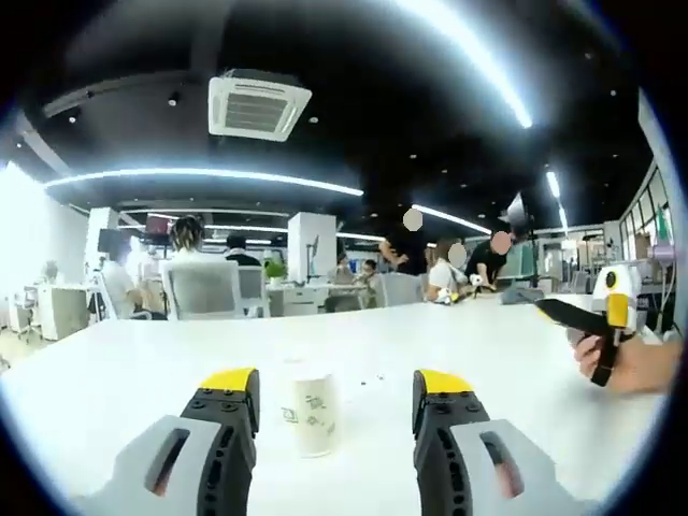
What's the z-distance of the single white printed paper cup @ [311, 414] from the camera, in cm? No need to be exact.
16 cm
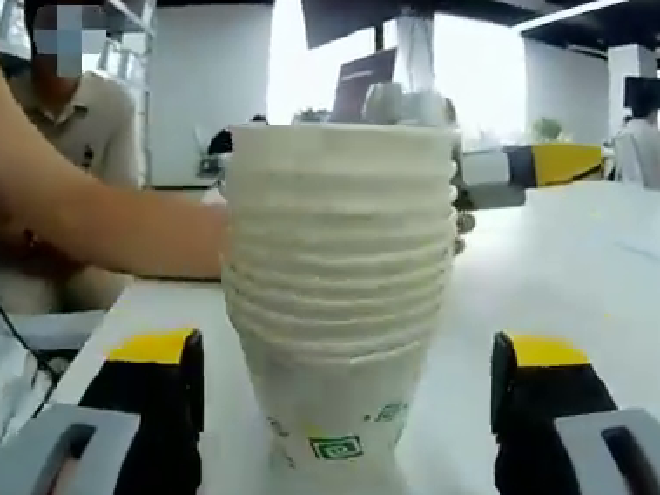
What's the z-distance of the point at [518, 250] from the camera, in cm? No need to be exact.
42 cm
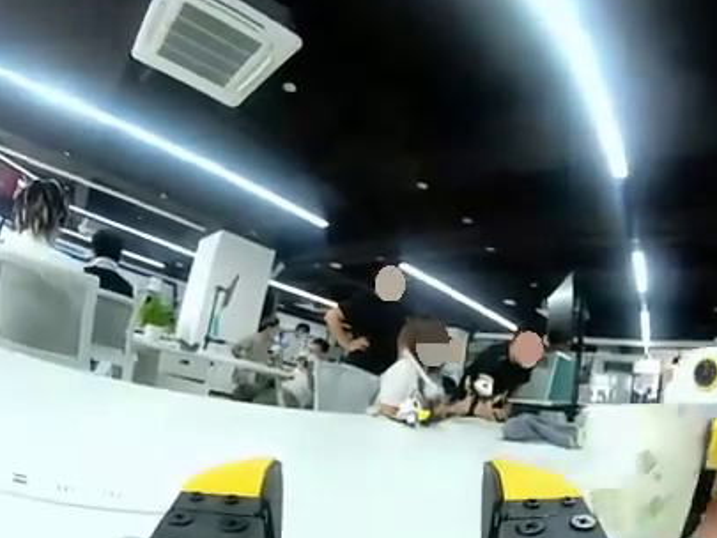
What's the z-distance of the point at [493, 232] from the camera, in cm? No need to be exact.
388 cm
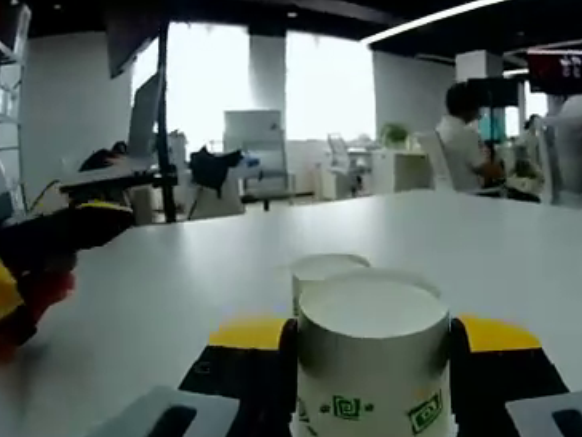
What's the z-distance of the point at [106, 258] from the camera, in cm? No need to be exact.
51 cm
